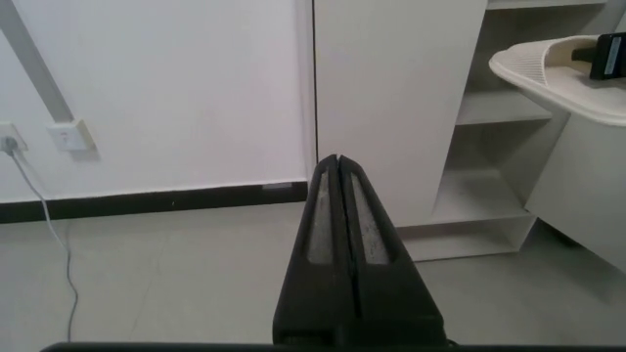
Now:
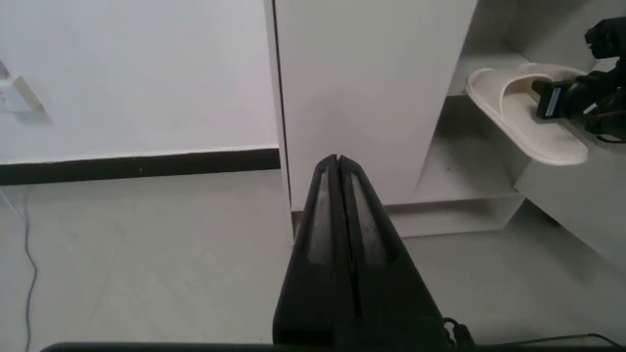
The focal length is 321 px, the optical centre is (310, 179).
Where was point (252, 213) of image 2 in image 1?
[279, 241]
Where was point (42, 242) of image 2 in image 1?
[82, 270]
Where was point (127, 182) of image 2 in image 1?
[161, 215]
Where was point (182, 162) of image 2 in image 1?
[213, 196]
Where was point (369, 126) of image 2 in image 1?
[390, 151]
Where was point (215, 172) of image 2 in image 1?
[242, 205]
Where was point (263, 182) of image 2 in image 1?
[287, 213]
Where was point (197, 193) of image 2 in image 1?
[226, 223]
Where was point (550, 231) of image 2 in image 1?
[563, 252]
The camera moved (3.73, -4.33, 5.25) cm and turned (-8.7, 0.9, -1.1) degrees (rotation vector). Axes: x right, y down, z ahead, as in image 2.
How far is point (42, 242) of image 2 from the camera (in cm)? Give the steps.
In image 1: (82, 270)
Lens distortion: small
Without the rotation = (82, 270) rotated by (8.7, -0.9, 1.1) degrees = (80, 216)
Shift in x = 80 - 42 = 38 px
Pixels from centre = 80 - 310 = -230 px
Depth = (focal length * move right - pixels from centre * move ahead) / shift = (321 * 3.73 - (-230) * 5.25) / 38 = (1197.33 - (-1207.5)) / 38 = 2404.83 / 38 = 63.3 cm
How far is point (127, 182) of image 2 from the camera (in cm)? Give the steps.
In image 1: (161, 215)
Lens distortion: small
Without the rotation = (161, 215) rotated by (8.7, -0.9, 1.1) degrees = (155, 163)
Shift in x = 155 - 127 = 28 px
Pixels from centre = 155 - 310 = -155 px
Depth = (focal length * move right - pixels from centre * move ahead) / shift = (321 * 3.73 - (-155) * 5.25) / 28 = (1197.33 - (-813.75)) / 28 = 2011.08 / 28 = 71.8 cm
